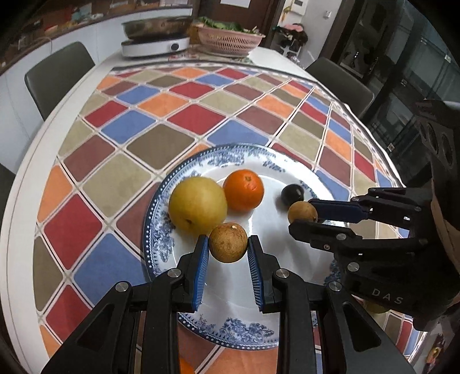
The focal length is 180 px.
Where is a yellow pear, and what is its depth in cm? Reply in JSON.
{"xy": [197, 206], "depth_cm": 12.6}
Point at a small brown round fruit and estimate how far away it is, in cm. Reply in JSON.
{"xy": [228, 242], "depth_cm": 10.5}
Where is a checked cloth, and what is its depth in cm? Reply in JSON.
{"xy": [161, 121], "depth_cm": 23.3}
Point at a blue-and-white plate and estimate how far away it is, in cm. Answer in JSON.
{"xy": [184, 316], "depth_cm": 10.9}
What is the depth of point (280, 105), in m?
0.322
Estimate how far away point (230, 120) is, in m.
0.257
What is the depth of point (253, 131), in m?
0.254
